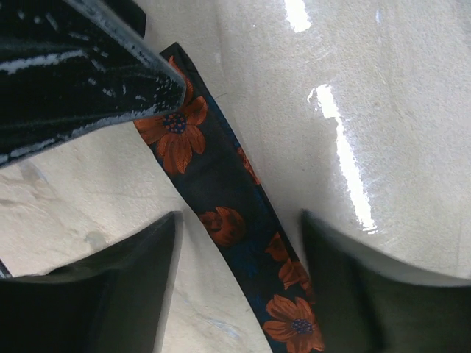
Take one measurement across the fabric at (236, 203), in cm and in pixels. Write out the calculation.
Physical size ≈ 3.3 cm
Edges: (203, 223), (262, 188)
Apparent size = √((262 − 203)² + (223 − 188)²) = 69 px
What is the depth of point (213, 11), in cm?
12.8
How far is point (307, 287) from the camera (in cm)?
15.4
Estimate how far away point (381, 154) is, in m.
0.138
